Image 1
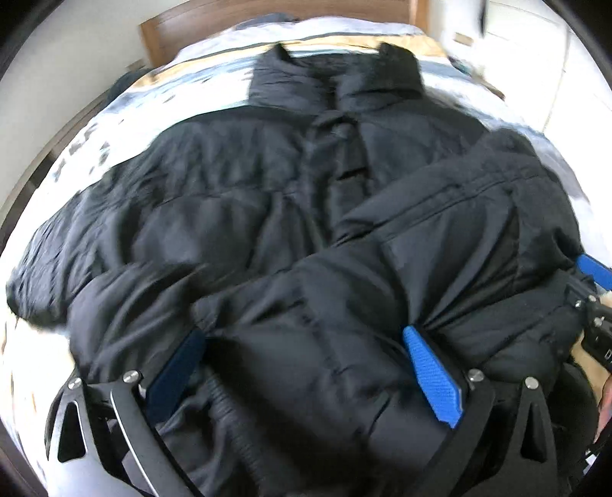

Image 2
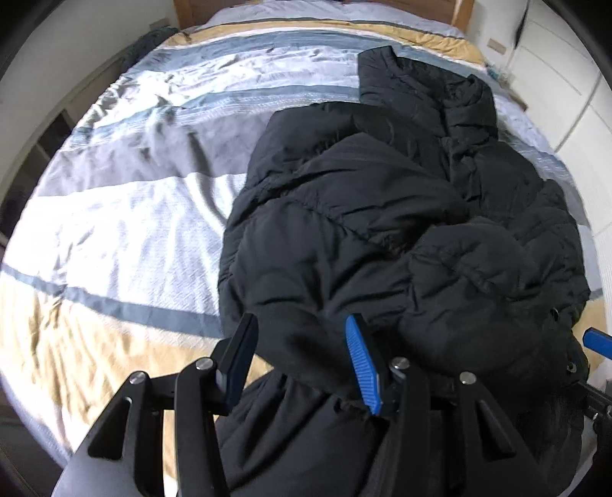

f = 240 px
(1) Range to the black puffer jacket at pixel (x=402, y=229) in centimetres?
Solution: 14.6 centimeters
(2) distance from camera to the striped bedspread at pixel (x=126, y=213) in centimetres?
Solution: 26.9 centimeters
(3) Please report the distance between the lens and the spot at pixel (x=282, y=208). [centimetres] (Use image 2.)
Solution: 16.2 centimeters
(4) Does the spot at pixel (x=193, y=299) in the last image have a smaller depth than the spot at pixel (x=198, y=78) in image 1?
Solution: yep
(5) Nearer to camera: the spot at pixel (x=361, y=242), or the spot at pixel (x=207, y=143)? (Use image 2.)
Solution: the spot at pixel (x=361, y=242)
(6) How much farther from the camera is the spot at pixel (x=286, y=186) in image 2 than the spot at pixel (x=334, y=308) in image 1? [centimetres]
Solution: 6.4 centimeters
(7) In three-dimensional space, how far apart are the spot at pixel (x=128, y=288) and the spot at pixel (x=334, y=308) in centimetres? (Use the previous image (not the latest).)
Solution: 12.4 centimeters
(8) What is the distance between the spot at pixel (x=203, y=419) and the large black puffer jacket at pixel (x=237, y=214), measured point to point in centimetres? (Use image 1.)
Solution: 13.6 centimeters
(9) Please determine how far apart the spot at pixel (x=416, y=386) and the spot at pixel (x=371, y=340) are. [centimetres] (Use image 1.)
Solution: 3.2 centimeters
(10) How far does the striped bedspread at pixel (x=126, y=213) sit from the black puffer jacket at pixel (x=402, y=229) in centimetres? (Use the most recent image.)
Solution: 34.9 centimeters
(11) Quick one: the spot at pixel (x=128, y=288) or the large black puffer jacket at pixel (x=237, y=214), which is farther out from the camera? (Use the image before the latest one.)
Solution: the large black puffer jacket at pixel (x=237, y=214)
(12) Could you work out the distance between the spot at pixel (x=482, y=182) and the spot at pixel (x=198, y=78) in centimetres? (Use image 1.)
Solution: 92.2 centimeters
